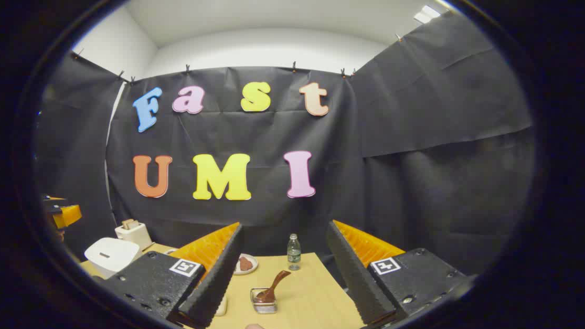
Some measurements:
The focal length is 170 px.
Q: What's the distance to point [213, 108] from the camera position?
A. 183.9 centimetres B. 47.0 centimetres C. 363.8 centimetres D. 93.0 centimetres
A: D
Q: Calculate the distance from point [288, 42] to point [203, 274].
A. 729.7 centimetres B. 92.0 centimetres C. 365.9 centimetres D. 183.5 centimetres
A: D
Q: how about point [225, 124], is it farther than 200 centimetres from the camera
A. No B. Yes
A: A
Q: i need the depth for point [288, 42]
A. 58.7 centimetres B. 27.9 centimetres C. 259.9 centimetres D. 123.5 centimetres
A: D
